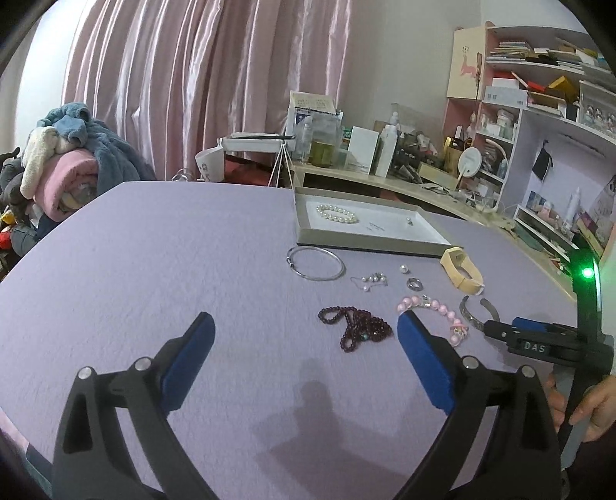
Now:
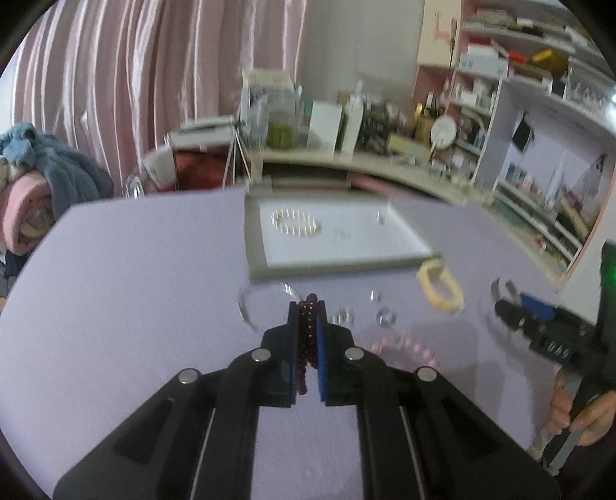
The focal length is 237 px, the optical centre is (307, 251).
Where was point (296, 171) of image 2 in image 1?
[333, 188]
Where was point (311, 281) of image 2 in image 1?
[350, 252]
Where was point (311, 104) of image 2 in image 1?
[350, 129]
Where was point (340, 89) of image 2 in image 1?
[377, 119]
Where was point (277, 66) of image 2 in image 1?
[320, 93]
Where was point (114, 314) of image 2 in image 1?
[166, 253]
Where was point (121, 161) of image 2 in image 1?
[167, 160]
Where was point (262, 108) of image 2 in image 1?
[307, 126]
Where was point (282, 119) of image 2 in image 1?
[324, 139]
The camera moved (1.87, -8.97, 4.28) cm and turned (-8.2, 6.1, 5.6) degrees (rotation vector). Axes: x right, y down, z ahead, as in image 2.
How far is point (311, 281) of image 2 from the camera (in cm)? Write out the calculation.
Same point in image 1: (350, 252)
Lens distortion: small
Corrected for the turn = (350, 252) rotated by (8.2, -6.1, -5.6) degrees = (323, 215)
Parallax in y = 215 − 281 = -66 px
Pixels from centre = 215 − 251 = -36 px
Depth = (focal length × move down − pixels from centre × move ahead) / parallax = (237 × (-8.97) − (-36) × 4.28) / (-66) = (-2125.89 − (-154.08)) / (-66) = -1971.81 / (-66) = 29.9 cm
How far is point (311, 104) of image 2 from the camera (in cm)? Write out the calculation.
Same point in image 1: (350, 129)
Lens distortion: too large to triangulate
Depth by eye ≈ 75.0 cm
